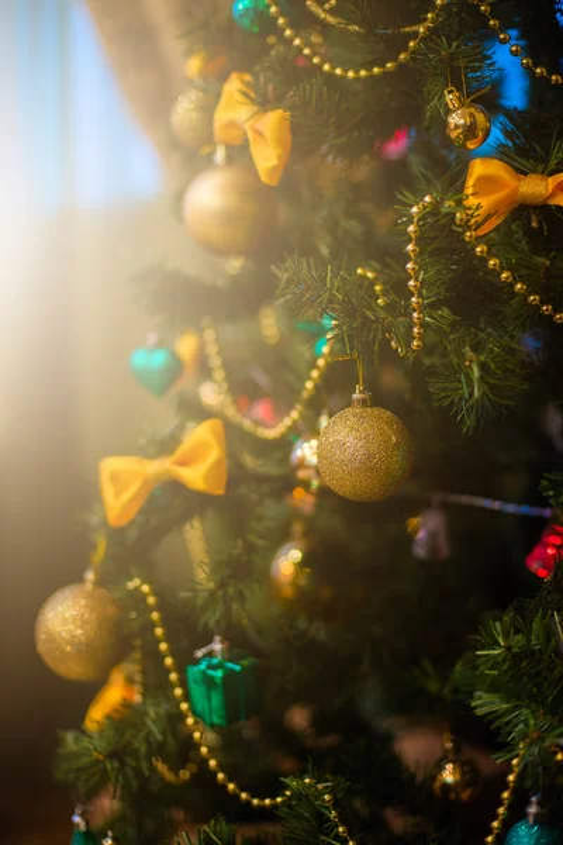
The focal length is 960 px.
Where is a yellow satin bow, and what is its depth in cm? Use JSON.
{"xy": [172, 468], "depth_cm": 66.0}
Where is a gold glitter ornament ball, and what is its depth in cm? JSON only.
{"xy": [80, 633], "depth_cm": 64.5}
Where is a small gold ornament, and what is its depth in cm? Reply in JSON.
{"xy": [365, 451], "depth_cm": 52.8}
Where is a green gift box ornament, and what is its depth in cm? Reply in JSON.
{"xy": [223, 686], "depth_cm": 62.1}
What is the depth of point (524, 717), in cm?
49.9
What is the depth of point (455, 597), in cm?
78.4
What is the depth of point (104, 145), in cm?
101.5
